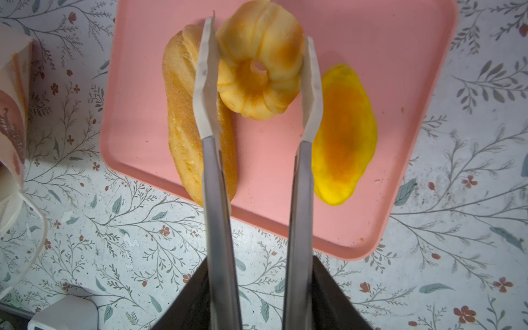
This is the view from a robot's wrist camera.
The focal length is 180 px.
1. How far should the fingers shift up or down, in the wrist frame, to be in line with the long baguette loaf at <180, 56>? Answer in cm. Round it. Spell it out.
Up: nine centimetres.
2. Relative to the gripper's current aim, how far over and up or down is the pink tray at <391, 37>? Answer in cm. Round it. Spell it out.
Right: thirteen centimetres, up: eleven centimetres.
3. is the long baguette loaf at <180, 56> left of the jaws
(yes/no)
Yes.
